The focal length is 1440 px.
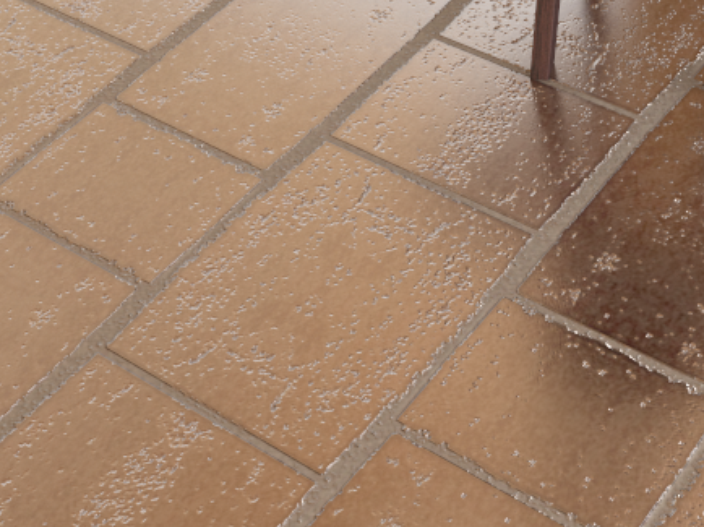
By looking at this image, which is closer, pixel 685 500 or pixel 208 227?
pixel 685 500

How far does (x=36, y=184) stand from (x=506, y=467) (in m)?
0.94

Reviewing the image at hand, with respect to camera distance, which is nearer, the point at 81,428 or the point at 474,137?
the point at 81,428

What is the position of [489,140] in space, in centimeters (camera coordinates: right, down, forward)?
(22, -20, 229)

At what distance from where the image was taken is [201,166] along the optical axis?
2.33m

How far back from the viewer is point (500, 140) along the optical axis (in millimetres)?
2291

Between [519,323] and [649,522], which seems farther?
[519,323]

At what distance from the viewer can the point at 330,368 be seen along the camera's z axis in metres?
2.02

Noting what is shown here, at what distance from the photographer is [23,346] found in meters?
2.12

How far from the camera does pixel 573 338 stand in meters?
2.00

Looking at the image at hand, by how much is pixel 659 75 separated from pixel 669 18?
15 centimetres

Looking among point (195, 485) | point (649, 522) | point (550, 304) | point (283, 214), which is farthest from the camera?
point (283, 214)

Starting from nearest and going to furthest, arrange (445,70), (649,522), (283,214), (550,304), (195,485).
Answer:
(649,522), (195,485), (550,304), (283,214), (445,70)

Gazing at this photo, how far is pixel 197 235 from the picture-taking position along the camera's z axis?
2.23 meters

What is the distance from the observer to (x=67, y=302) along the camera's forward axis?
217 cm

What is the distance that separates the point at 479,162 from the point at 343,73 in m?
0.33

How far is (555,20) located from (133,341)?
2.78 feet

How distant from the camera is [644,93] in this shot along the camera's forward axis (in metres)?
2.33

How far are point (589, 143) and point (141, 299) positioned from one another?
2.41 feet

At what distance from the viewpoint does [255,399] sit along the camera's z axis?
6.57 ft

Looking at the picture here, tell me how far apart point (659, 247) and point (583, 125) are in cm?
29

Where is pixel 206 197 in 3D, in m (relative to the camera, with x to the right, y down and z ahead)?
(-0.23, -0.11, 2.29)

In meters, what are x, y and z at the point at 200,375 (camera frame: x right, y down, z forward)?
(-0.21, 0.16, 2.04)
